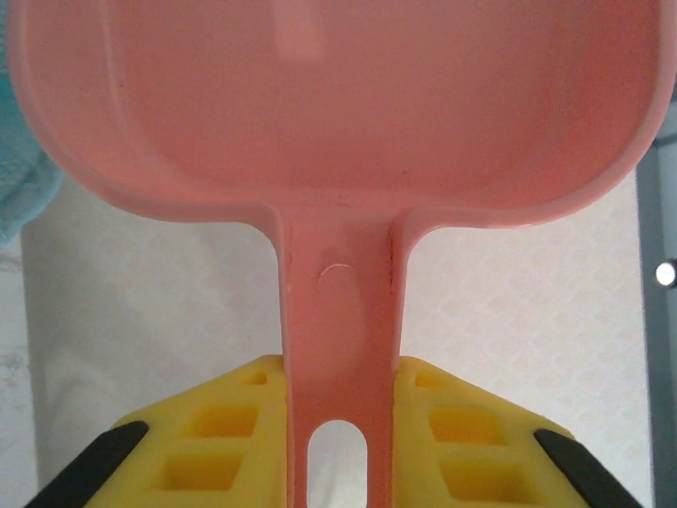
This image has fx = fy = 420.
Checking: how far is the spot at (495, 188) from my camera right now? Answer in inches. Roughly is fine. roughly 4 inches
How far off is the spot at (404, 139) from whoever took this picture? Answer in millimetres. roughly 114 millimetres
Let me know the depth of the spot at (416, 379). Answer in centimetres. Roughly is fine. roughly 8 centimetres
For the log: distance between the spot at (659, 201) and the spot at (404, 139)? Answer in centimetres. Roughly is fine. roughly 245 centimetres
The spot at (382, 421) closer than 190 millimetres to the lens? yep
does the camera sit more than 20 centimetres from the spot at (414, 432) nope
